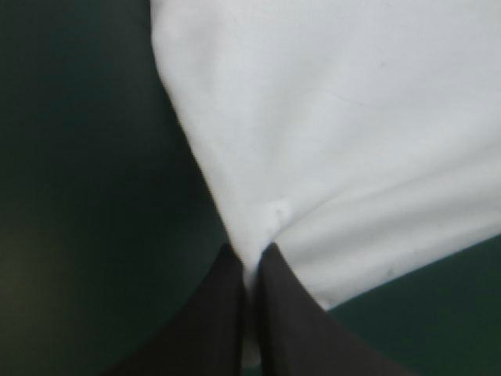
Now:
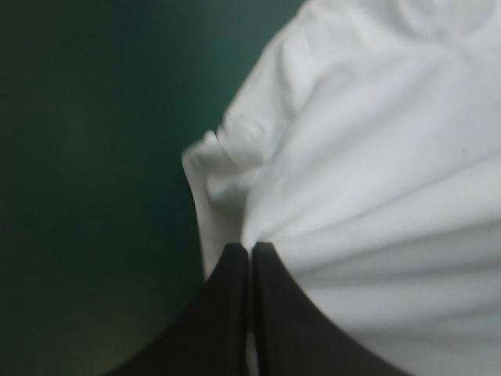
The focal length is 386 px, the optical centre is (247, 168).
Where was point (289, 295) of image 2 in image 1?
on the gripper
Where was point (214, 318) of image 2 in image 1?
on the gripper
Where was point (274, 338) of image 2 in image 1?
on the gripper
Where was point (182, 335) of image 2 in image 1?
on the gripper
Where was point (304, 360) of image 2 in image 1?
on the gripper
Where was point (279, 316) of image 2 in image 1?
on the gripper
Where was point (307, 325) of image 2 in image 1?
on the gripper
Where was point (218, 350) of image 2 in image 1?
on the gripper
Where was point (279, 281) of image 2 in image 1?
on the gripper
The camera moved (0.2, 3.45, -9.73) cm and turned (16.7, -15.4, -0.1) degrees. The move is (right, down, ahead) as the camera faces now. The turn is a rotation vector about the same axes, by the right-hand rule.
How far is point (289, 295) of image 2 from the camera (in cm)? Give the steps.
Match in image 1: it moves with the camera, so can't triangulate
Estimated depth ≈ 8.5 cm
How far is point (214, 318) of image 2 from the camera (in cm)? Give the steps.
Match in image 1: it moves with the camera, so can't triangulate
Estimated depth ≈ 7.7 cm
